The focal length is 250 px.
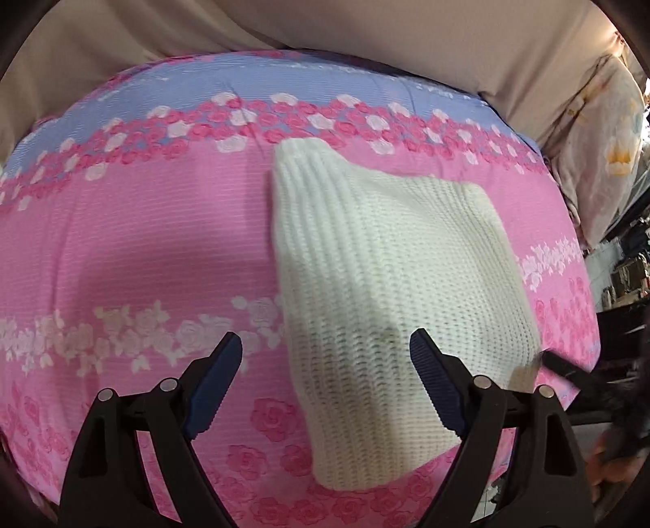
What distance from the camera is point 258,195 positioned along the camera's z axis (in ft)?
0.781

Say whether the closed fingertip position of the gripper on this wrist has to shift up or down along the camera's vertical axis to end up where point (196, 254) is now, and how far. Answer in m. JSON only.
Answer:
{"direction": "up", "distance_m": 0.045}

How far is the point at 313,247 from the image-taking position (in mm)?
172

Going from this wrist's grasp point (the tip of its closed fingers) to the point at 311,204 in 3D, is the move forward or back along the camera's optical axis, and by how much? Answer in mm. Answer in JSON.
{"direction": "forward", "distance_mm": 54}

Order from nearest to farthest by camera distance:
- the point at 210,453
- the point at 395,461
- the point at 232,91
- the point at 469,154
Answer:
the point at 395,461 < the point at 210,453 < the point at 232,91 < the point at 469,154

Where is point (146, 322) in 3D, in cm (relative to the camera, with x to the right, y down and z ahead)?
(-15.2, 4.9, 17.2)

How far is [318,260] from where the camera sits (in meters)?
0.168

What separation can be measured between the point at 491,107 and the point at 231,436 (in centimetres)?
82.3

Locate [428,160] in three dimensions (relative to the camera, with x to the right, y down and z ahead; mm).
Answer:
(152, -153, 319)

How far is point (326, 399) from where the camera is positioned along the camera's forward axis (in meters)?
0.147

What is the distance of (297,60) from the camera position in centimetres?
37.6

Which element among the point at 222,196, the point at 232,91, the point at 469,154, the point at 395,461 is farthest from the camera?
the point at 469,154

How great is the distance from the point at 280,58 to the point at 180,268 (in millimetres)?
459

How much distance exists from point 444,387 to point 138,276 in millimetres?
241

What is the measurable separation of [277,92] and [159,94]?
20.2 cm

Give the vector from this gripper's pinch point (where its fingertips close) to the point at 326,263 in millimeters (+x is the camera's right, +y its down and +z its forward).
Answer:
(2, -36, 36)

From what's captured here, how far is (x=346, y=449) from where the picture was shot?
0.132 m

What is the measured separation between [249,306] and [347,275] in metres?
0.090

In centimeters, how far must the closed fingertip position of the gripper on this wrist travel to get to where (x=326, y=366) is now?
3.5

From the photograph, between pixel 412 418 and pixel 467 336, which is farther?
pixel 467 336

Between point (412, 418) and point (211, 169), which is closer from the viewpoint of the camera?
point (412, 418)

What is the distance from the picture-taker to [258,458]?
15.4 cm

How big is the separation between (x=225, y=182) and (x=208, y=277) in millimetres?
103

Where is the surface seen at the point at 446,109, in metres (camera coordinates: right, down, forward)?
(0.253, -0.322, 0.398)

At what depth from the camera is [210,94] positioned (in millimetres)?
286

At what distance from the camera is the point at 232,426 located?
0.160m

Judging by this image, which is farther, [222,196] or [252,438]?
[222,196]
